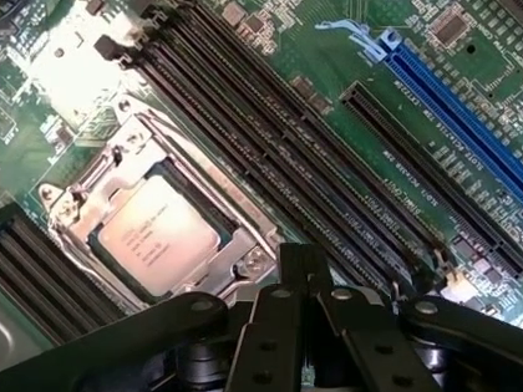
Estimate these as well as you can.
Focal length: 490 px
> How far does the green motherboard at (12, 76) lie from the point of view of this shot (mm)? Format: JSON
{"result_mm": 207}
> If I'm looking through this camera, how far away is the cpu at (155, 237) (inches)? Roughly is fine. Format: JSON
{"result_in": 8}
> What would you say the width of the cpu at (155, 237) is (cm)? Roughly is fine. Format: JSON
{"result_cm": 4}
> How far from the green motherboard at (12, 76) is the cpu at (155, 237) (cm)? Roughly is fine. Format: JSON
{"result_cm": 9}
